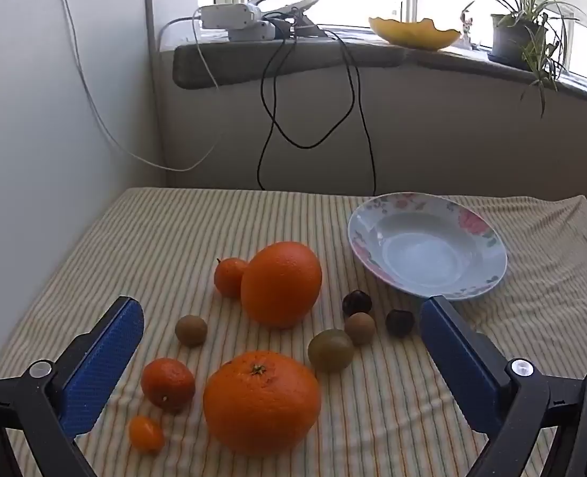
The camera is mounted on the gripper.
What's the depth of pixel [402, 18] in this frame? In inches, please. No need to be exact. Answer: Approx. 41 in.
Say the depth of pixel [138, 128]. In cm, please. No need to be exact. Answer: Approx. 49 cm.
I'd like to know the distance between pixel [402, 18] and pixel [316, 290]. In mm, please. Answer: Approx. 1258 mm.
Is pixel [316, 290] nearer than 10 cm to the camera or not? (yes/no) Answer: No.
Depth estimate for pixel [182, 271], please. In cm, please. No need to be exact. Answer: Approx. 32 cm.
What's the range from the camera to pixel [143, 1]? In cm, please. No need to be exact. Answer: Approx. 41 cm.
